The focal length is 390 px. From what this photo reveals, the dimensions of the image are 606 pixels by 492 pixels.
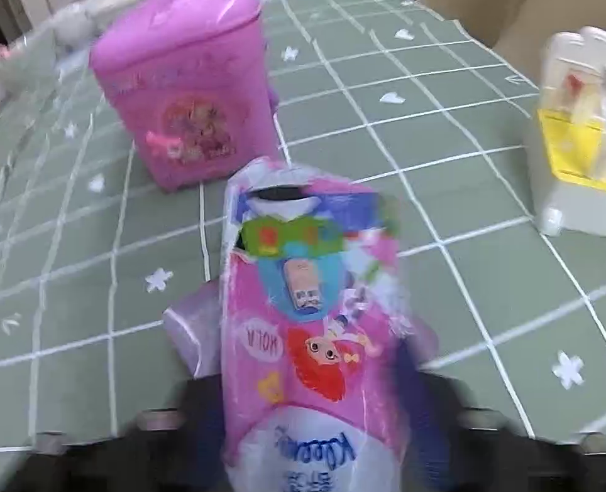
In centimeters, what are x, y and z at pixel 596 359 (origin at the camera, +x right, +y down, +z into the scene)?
(11.4, 4.4, 11.5)

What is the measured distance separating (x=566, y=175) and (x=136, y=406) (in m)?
0.204

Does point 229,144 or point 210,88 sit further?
point 229,144

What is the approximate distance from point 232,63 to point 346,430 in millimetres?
143

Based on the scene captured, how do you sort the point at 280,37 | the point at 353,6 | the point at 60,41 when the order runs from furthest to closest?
the point at 60,41, the point at 353,6, the point at 280,37

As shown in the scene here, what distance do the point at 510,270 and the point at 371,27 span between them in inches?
10.62

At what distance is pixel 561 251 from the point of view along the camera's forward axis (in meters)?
0.147

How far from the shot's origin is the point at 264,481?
0.276 ft

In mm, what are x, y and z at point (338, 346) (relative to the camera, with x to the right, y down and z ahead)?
(9, 26, 99)

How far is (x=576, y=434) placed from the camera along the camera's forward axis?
10.1 centimetres

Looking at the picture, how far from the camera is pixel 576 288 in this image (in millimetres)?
135

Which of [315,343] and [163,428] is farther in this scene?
[315,343]

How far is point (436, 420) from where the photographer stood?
0.255 ft

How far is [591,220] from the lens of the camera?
5.65 inches

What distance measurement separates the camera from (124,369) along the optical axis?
5.78 inches

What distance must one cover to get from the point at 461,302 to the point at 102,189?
0.217m

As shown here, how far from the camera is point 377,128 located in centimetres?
21.6

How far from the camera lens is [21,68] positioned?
38.4 cm

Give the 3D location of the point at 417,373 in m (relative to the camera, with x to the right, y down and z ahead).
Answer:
(0.030, 0.033, 0.095)

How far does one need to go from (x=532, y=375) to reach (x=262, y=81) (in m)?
0.168

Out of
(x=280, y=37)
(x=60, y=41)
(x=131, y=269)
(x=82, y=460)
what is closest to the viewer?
(x=82, y=460)

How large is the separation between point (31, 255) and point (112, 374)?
116mm

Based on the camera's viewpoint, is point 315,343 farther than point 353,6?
No
